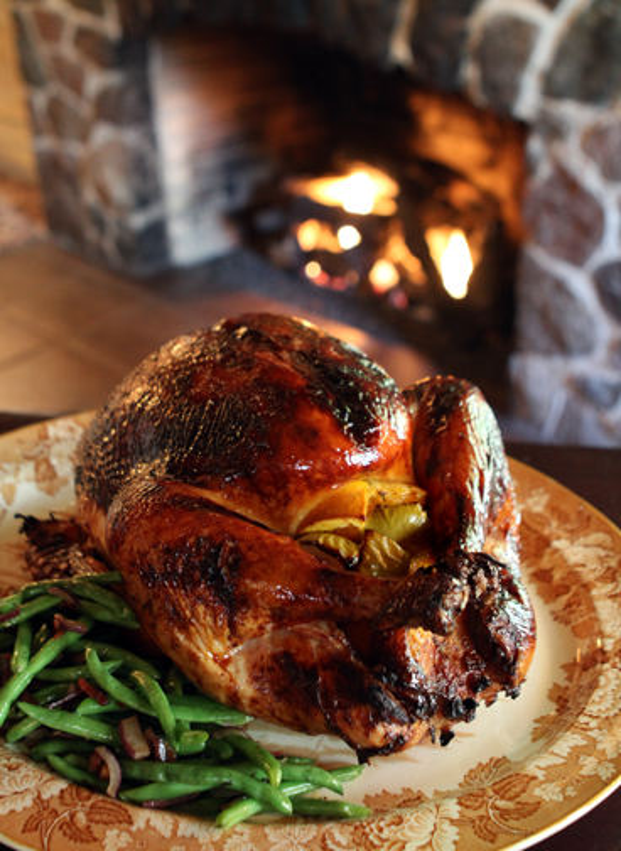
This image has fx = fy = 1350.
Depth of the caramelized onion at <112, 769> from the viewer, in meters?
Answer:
0.778 m
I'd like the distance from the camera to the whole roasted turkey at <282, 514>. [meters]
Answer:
0.829 m
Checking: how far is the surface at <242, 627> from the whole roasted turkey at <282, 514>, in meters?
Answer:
0.081 m
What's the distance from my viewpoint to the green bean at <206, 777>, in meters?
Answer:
0.774 m
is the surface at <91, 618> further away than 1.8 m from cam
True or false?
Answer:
False
